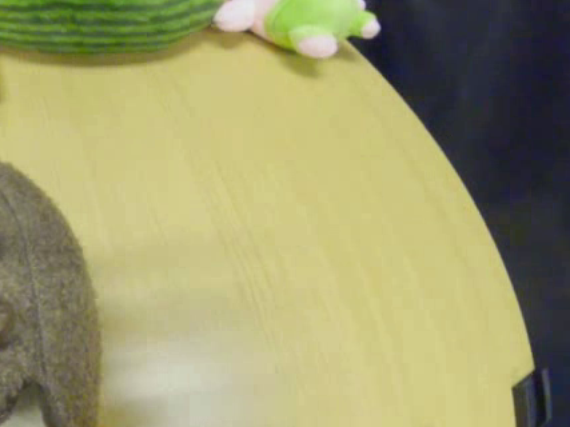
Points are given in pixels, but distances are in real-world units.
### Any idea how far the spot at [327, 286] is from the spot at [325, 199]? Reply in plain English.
The estimated distance from the spot at [325, 199] to the spot at [327, 286] is 9.9 centimeters.

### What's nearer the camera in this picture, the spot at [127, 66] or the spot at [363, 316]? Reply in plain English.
Measured from the camera, the closer of the spot at [127, 66] and the spot at [363, 316] is the spot at [363, 316].

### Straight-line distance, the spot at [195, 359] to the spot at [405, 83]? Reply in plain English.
In the real scene, the spot at [195, 359] and the spot at [405, 83] are separated by 96.2 centimeters, point to point.

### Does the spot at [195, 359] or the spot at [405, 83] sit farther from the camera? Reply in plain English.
Of the spot at [195, 359] and the spot at [405, 83], the one farther from the camera is the spot at [405, 83].

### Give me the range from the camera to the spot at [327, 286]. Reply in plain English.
From the lens, the spot at [327, 286] is about 37.8 centimeters away.

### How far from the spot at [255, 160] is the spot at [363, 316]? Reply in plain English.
distance from the spot at [363, 316] to the spot at [255, 160] is roughly 19.2 centimeters

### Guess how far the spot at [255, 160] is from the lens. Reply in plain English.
The distance between the camera and the spot at [255, 160] comes out to 42.9 centimeters.

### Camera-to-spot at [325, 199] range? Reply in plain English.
The distance between the lens and the spot at [325, 199] is 43.0 centimeters.

